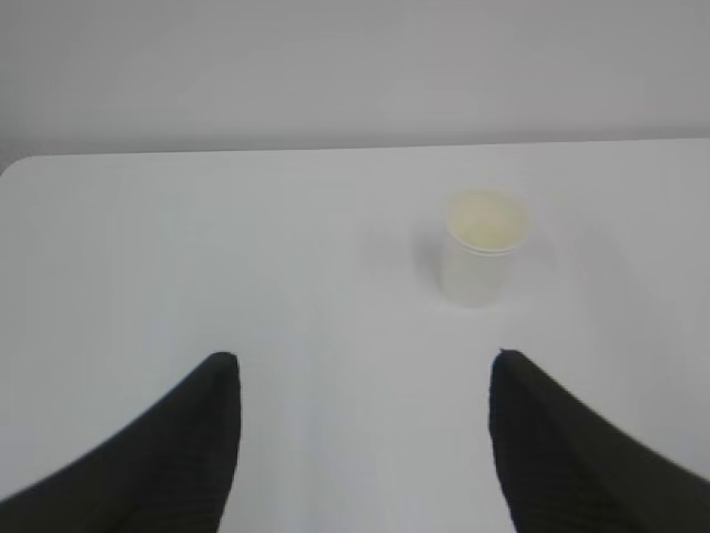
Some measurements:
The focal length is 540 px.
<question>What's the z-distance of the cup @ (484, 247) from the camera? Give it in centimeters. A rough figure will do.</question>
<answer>44 cm</answer>
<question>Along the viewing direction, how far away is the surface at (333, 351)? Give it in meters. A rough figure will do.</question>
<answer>0.44 m</answer>
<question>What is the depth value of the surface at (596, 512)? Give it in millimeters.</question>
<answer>71 mm</answer>
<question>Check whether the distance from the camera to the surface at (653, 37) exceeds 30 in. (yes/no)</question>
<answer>No</answer>
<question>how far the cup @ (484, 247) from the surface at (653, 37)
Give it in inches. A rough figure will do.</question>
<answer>13 in</answer>
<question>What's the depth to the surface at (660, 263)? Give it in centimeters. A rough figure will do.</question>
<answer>51 cm</answer>
